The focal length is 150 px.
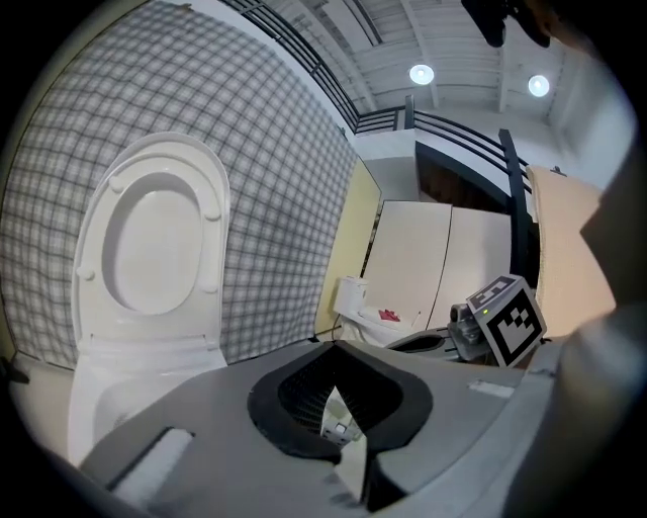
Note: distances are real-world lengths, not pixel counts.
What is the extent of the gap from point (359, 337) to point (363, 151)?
8.639 ft

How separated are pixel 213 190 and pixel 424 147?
9.244ft

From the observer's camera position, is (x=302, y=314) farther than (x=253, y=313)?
Yes

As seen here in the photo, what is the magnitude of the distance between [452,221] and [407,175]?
1143mm

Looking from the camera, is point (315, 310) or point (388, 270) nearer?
point (315, 310)

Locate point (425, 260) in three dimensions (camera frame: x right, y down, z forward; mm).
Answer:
(1096, 1, 1524)

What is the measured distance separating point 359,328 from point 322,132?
1.52m

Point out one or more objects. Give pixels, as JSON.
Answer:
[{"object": "raised lid", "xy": [152, 243]}]

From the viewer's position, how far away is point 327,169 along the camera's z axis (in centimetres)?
96.7

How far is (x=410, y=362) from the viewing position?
0.207 feet

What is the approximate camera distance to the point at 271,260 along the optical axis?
2.588ft

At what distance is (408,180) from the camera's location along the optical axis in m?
2.19

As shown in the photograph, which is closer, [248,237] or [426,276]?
[248,237]

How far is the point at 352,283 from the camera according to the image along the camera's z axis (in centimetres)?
121.1

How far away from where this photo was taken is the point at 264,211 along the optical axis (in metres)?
0.69

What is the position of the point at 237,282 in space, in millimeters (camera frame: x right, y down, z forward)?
(-418, 105, 654)

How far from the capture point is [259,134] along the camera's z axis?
0.55 metres

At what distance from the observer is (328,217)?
1089 mm
